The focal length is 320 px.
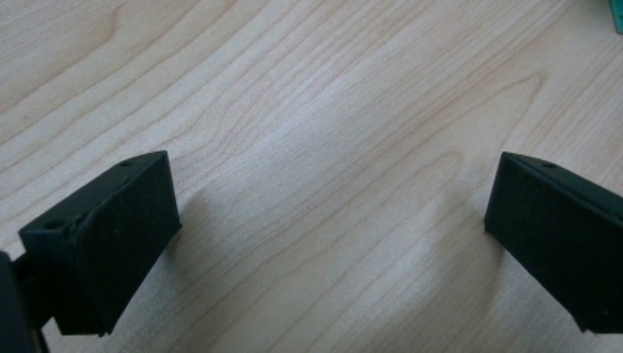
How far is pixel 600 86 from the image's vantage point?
0.115 meters

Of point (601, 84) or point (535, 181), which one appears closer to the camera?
point (535, 181)

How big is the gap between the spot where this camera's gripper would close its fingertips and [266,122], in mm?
24

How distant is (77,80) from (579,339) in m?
0.175

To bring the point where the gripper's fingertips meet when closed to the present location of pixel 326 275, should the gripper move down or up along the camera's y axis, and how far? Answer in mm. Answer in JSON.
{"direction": "down", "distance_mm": 32}

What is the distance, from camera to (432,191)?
9.9 centimetres

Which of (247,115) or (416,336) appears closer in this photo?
(416,336)

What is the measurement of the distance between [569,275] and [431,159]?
0.049 m

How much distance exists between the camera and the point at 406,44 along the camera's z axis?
0.121 m

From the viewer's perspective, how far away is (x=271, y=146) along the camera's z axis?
10.4cm

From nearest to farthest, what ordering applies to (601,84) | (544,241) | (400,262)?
(544,241), (400,262), (601,84)

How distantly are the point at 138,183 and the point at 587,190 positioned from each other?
0.091m

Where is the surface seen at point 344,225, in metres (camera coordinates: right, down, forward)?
(0.010, 0.015, 0.095)

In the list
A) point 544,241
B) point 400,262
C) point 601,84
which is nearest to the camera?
point 544,241

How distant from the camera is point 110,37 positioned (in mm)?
121

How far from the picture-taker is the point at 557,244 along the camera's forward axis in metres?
0.065

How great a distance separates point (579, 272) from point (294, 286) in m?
0.064

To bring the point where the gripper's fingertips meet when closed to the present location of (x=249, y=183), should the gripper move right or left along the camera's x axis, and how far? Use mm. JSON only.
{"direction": "left", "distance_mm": 24}

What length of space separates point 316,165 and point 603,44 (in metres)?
0.122

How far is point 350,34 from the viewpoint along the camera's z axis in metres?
0.123

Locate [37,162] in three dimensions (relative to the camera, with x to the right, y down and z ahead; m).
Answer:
(-0.088, -0.005, 0.101)

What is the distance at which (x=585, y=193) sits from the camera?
6.0 cm

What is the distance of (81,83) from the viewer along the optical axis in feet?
0.369

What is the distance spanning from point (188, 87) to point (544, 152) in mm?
123

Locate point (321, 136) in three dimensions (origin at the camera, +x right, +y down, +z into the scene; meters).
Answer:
(0.003, -0.013, 0.106)

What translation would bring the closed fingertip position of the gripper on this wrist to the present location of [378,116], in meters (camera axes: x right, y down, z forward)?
(0.018, -0.016, 0.001)
